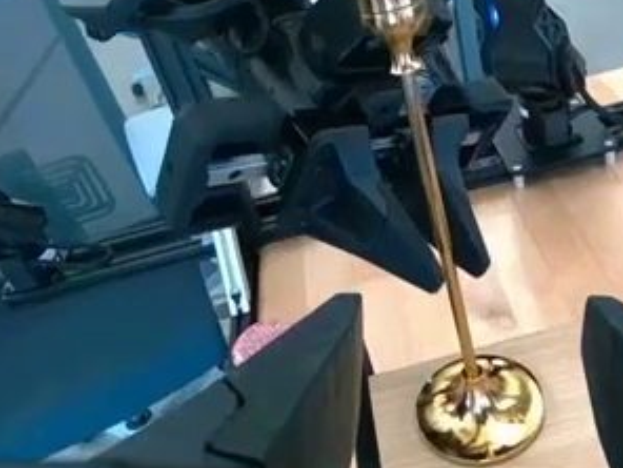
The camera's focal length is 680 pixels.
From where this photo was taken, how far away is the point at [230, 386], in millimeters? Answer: 76 millimeters.
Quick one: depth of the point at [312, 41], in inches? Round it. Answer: 13 inches.
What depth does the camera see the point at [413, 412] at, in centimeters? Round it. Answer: 36 centimeters.
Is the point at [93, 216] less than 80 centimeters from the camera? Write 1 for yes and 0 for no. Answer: 0
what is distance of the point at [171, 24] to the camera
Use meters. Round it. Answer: 0.32 meters.
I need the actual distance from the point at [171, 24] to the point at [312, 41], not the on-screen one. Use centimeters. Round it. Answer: 6 centimeters.
